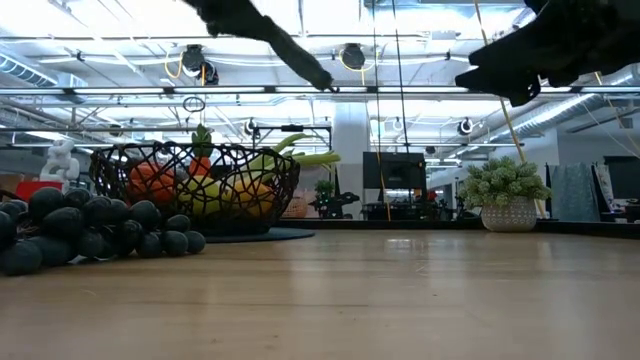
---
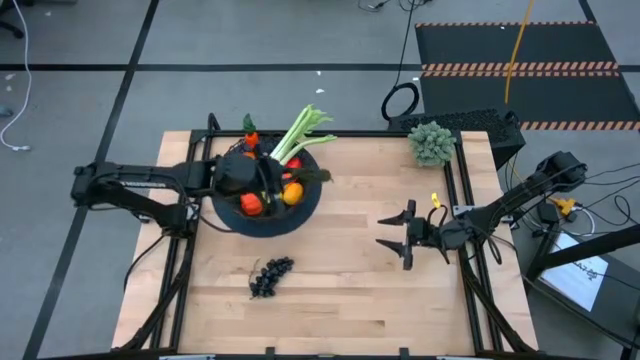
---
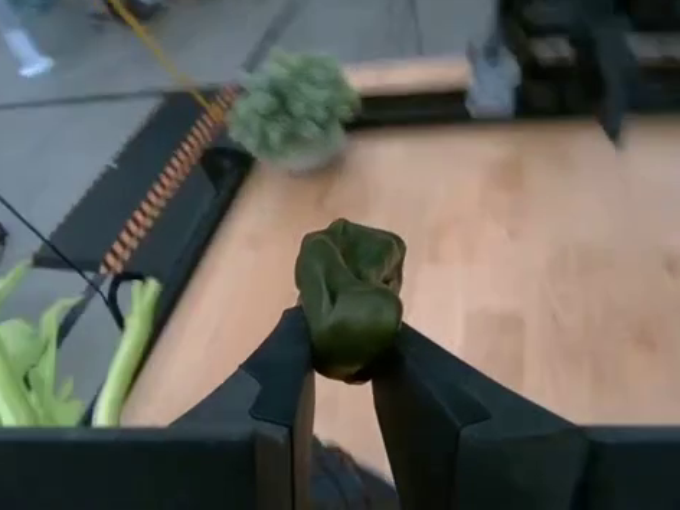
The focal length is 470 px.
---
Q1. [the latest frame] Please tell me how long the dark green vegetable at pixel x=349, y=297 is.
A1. 3.6 centimetres.

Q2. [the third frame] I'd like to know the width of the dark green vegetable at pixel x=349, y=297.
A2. 2.1 centimetres.

